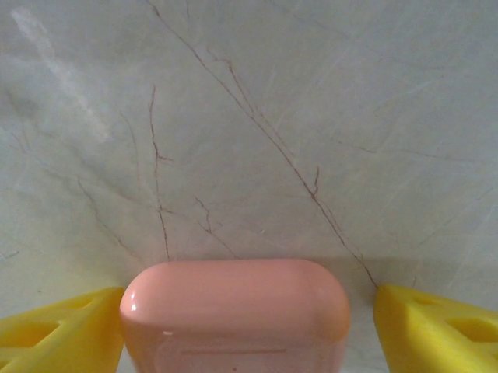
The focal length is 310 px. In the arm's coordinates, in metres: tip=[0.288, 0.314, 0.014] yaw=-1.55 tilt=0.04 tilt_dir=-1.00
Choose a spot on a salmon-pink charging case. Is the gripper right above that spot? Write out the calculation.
Salmon-pink charging case: pixel (265, 315)
Going straight down, the gripper lands at: (250, 302)
Error right in the picture ≈ 0.002 m
Error up in the picture ≈ 0.013 m (measured in the arm's xy plane; from this camera angle, the point appears below the landing spot)
Picture right, in the arm's axes = (cos(yaw), sin(yaw)) = (cos(-1.55), sin(-1.55)) = (0.021, -1.000)
Picture up, in the arm's axes = (-sin(yaw), cos(yaw)) = (1.000, 0.021)
Move = error right · picture right + error up · picture up = 0.002 · (0.021, -1.000) + 0.013 · (1.000, 0.021) = (0.013, -0.002) m
Target = tip + move = (0.288, 0.314) + (0.013, -0.002) = (0.301, 0.312) m
Distance to move = √(0.013² + (-0.002)²) = 0.013 m
Lined up (within 0.02 m)? 0.013 < 0.02, so yes
